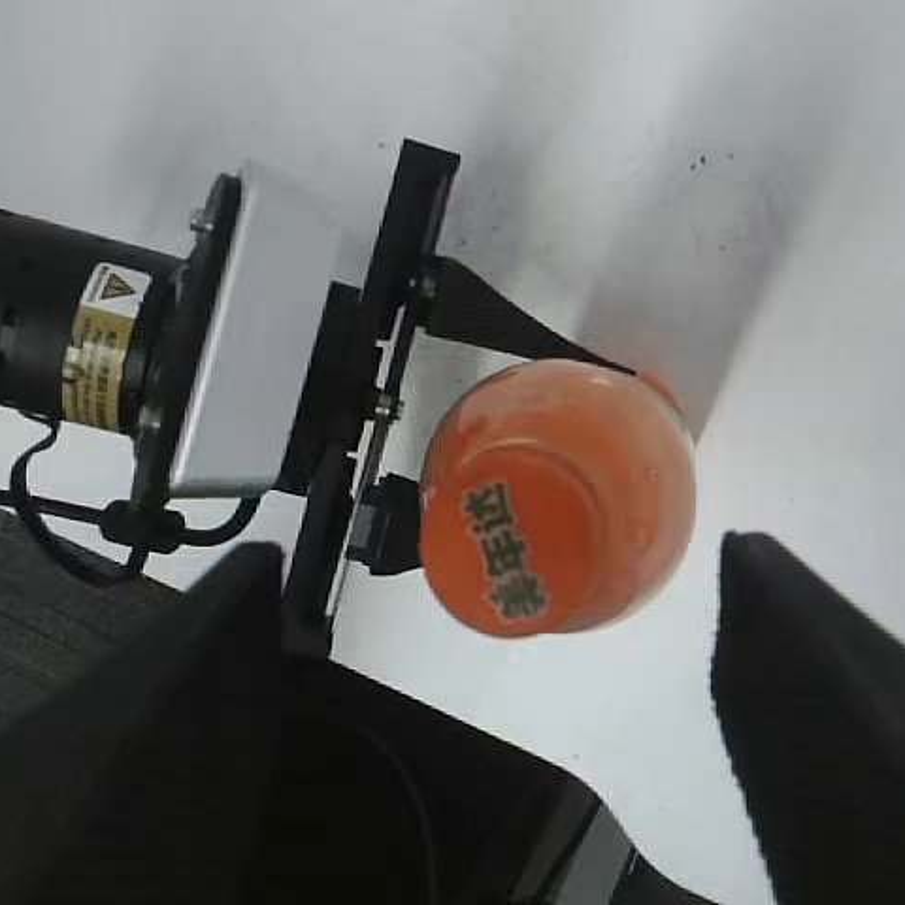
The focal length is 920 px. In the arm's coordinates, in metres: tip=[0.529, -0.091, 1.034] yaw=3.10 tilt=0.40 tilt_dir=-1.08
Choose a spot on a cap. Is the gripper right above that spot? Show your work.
Cap: at (519, 528)
Spot straight below the gripper: (532, 568)
Offset right in the picture ≈ -0.002 m
Offset up in the picture ≈ 0.006 m
Picture right, in the arm's axes = (cos(yaw), sin(yaw)) = (cos(3.10), sin(3.10)) = (-0.999, 0.042)
Picture up, in the arm's axes = (-sin(yaw), cos(yaw)) = (-0.042, -0.999)
Move = offset right × picture right + offset up × picture up = -0.002 × (-0.999, 0.042) + 0.006 × (-0.042, -0.999) = (0.002, -0.006) m
Target = tip + move = (0.529, -0.091) + (0.002, -0.006) = (0.531, -0.097) m
Length of the move = √(0.002² + (-0.006)²) = 0.006 m
Lined up (within 0.02 m)? 0.006 < 0.02, so yes
